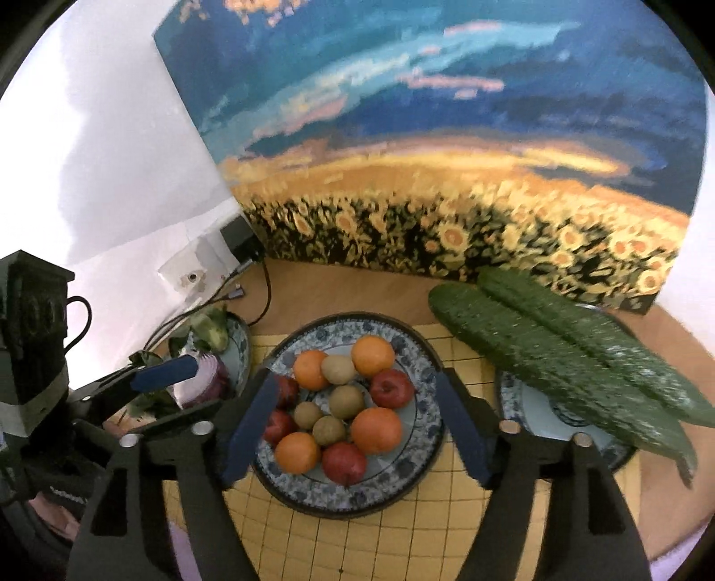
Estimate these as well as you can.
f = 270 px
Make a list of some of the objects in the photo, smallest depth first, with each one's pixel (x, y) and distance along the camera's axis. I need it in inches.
- blue floral plate: [542, 416], 6.1 in
- red apple: [343, 463], 6.3 in
- blue floral plate: [388, 477], 6.4 in
- orange fruit: [374, 431], 6.5 in
- orange fruit: [297, 452], 6.8 in
- red apple: [393, 389], 7.2 in
- brown kiwi: [328, 431], 7.2 in
- brown kiwi: [345, 402], 7.6 in
- red apple: [280, 423], 7.6 in
- orange fruit: [371, 355], 8.1 in
- orange fruit: [306, 368], 8.5 in
- red apple: [288, 388], 8.5 in
- green vegetable: [209, 325], 11.2 in
- black power adapter: [238, 235], 12.5 in
- white wall socket: [197, 269], 14.2 in

